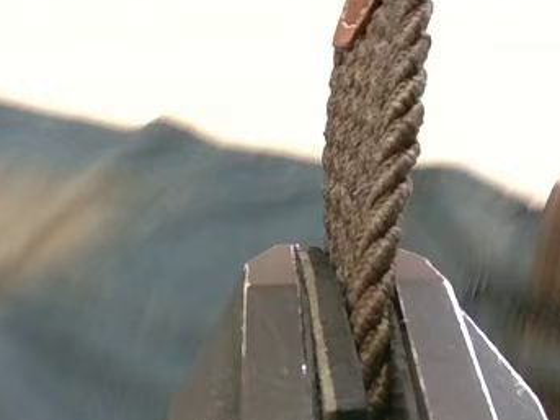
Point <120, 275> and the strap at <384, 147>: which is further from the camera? point <120, 275>
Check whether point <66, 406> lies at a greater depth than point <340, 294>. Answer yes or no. Yes
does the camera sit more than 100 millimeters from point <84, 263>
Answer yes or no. Yes
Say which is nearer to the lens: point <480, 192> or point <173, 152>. point <480, 192>
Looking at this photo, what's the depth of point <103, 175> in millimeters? 400
